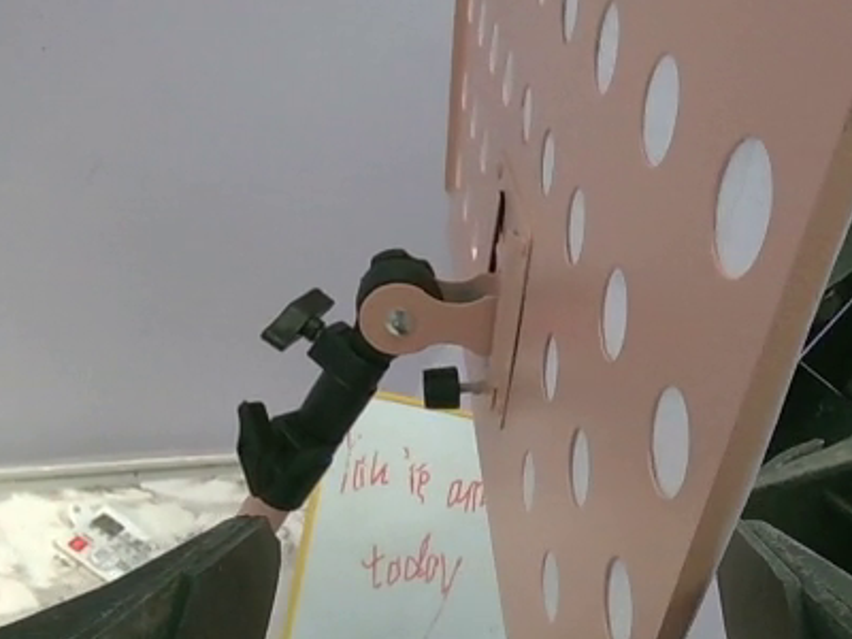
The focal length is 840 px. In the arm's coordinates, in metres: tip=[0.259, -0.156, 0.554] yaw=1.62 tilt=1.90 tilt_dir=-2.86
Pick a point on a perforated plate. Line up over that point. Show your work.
Perforated plate: at (680, 82)
Going straight down, the gripper lands at: (495, 537)
Offset right in the picture ≈ -0.017 m (as if seen from straight overhead; perspective puts the point's pixel right of the landing spot)
Offset up in the picture ≈ 0.018 m
Picture right, in the arm's axes = (cos(yaw), sin(yaw)) = (cos(1.62), sin(1.62)) = (-0.049, 0.999)
Picture up, in the arm's axes = (-sin(yaw), cos(yaw)) = (-0.999, -0.049)
Move = offset right × picture right + offset up × picture up = -0.017 × (-0.049, 0.999) + 0.018 × (-0.999, -0.049) = (-0.017, -0.018) m
Goal = tip + move = (0.259, -0.156) + (-0.017, -0.018) = (0.242, -0.174) m
Distance to move = √((-0.017)² + (-0.018)²) = 0.025 m
Lined up before moving (within 0.02 m)? 0.025 ≥ 0.02, so no
